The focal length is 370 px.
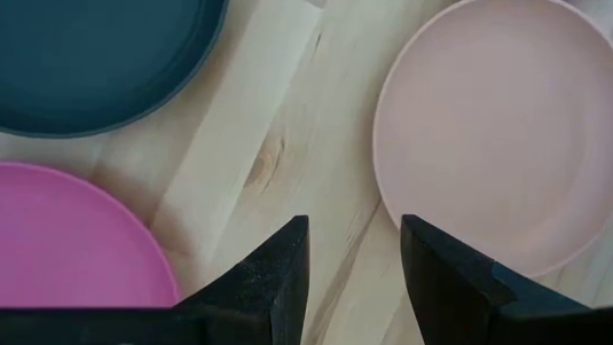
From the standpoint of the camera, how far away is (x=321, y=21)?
0.247 metres

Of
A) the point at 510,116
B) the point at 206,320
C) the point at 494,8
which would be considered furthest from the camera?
the point at 510,116

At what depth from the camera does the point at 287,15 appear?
24.5 cm

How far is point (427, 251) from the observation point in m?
0.082

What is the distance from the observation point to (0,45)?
0.223m

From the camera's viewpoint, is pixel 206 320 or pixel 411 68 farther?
pixel 411 68

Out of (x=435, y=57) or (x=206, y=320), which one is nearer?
(x=206, y=320)

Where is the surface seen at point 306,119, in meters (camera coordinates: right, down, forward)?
(0.000, -0.036, 0.253)

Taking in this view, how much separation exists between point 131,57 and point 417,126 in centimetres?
19.2

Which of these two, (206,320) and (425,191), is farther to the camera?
(425,191)

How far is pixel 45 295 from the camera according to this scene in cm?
24.1

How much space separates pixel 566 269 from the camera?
0.945 ft

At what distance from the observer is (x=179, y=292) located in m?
0.231

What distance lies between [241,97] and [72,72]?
101 mm

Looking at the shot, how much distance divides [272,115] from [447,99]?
12.4cm

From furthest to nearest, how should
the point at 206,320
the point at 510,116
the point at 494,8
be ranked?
the point at 510,116 → the point at 494,8 → the point at 206,320

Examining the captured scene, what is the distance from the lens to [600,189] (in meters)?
0.264

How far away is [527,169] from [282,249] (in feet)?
0.840

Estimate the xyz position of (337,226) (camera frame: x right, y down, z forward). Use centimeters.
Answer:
(2.2, 3.8, 26.4)

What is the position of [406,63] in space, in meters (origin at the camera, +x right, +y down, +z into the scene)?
(0.065, -0.071, 0.238)

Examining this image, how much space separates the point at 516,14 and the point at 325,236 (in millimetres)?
203

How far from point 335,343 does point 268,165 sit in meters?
0.140

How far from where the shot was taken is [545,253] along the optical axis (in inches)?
10.27
